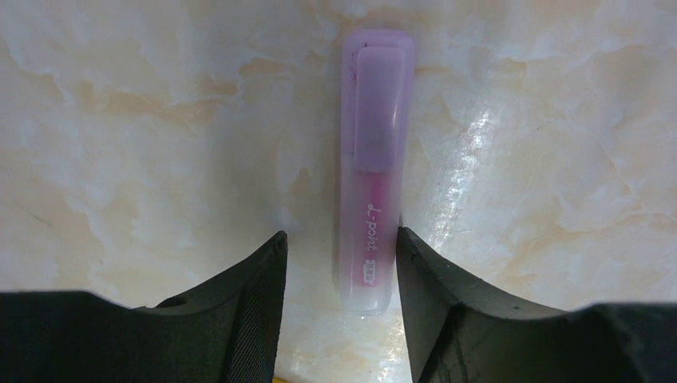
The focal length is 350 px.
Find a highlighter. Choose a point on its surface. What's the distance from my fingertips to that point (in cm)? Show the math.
Where the fingertips would meet: at (344, 236), depth ~ 14.9 cm
Highlighter: at (379, 49), depth ~ 11.4 cm
Forward = object depth - fingertip depth = 11.4 - 14.9 = -3.5 cm
Right of the fingertips ~ 1.2 cm
Down from the fingertips ~ -6.6 cm
Total distance = sqrt(forward**2 + right**2 + down**2) = sqrt((-3.5)**2 + 1.2**2 + (-6.6)**2) = 7.6 cm
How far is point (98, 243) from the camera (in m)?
0.153
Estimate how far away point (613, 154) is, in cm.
13.7
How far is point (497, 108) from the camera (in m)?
0.128
